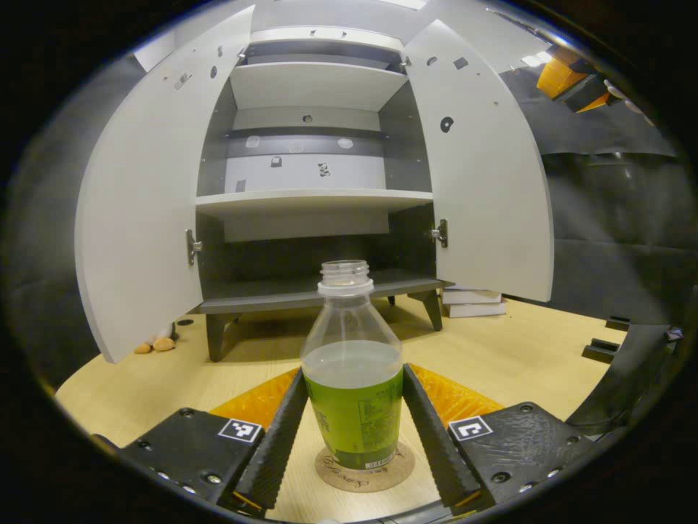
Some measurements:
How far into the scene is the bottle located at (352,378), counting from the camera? It's roughly 10.5 centimeters from the lens.
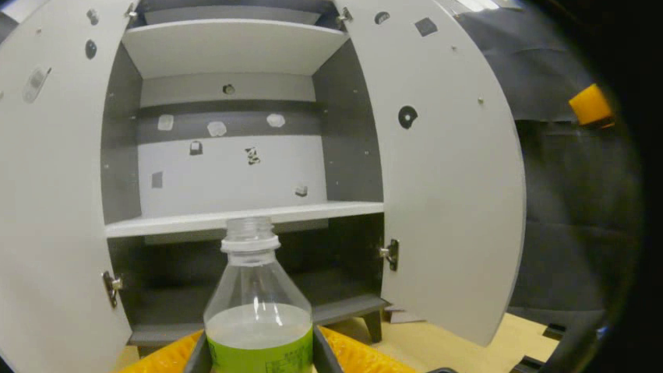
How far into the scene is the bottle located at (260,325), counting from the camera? It's roughly 9.6 centimeters from the lens.
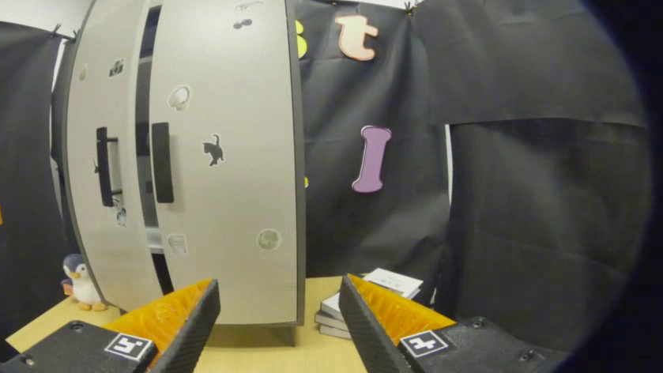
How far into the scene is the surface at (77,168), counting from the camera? It's roughly 29.8 centimeters from the lens.
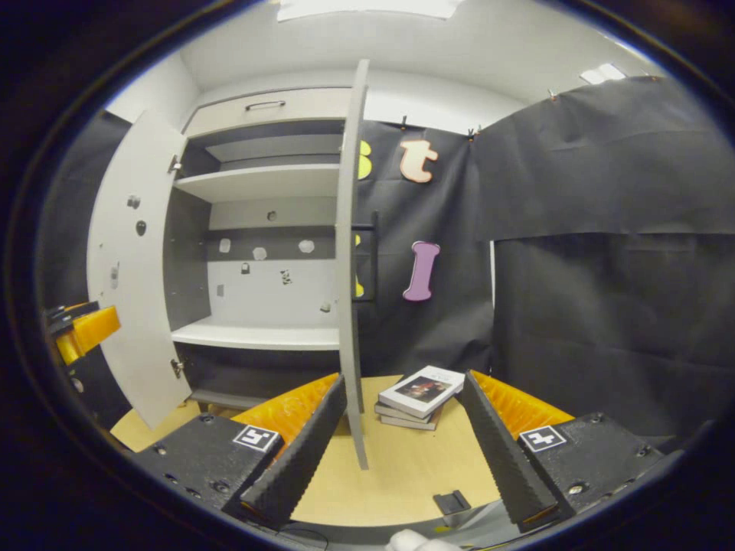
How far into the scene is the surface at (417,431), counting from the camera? It's roughly 56.7 centimeters from the lens.
